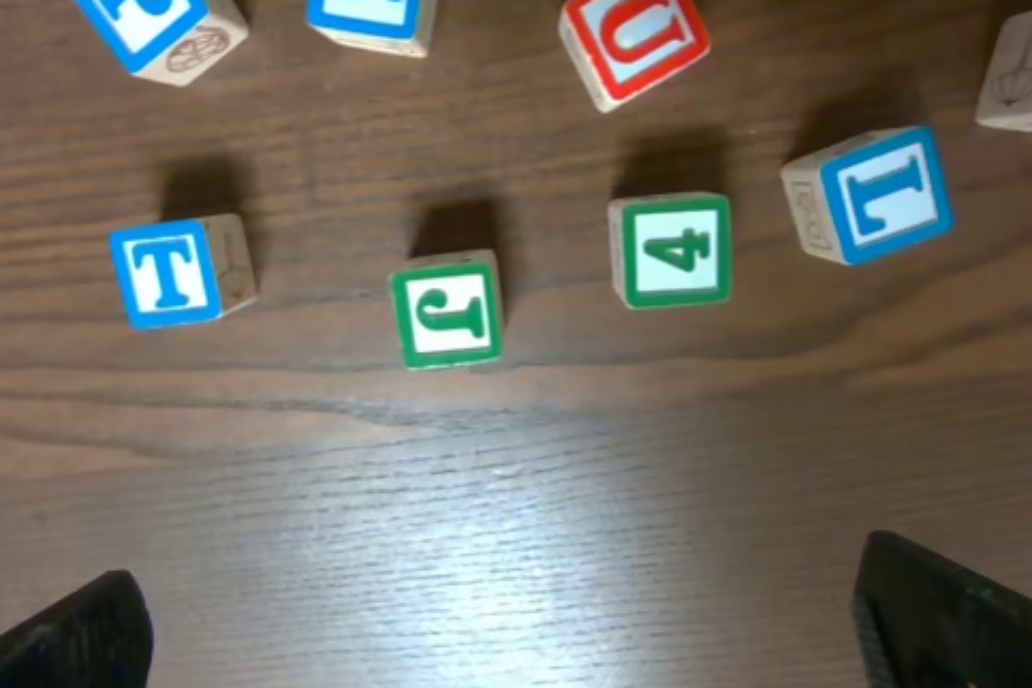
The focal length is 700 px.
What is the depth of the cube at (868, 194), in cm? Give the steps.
Physical size ~ 3.3 cm
Endpoints: (850, 139), (888, 253)
Apparent size = sqrt((888 - 850)**2 + (253 - 139)**2) = 120 px
Depth = focal length * physical size / apparent size = 700 * 3.3 / 120 = 19.2 cm
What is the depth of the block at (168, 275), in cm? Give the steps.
Physical size ~ 4.0 cm
Endpoints: (120, 284), (250, 261)
Apparent size = sqrt((250 - 120)**2 + (284 - 261)**2) = 132 px
Depth = focal length * physical size / apparent size = 700 * 4.0 / 132 = 21.2 cm
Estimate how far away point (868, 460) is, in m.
0.24
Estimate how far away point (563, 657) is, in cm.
26.9
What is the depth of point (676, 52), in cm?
18.3
